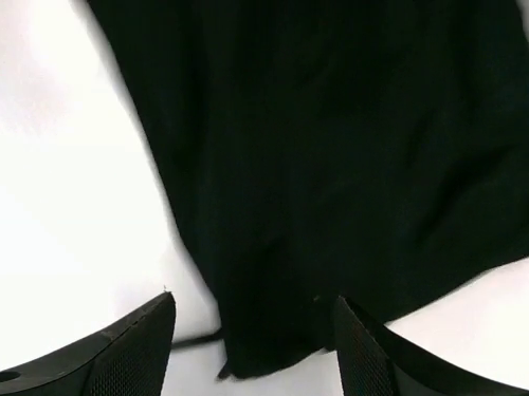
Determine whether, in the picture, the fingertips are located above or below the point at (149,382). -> above
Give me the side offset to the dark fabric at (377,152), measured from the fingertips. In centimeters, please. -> right by 6.4 cm
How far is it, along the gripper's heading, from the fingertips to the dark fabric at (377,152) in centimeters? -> about 10.5 cm
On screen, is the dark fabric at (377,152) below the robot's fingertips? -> no
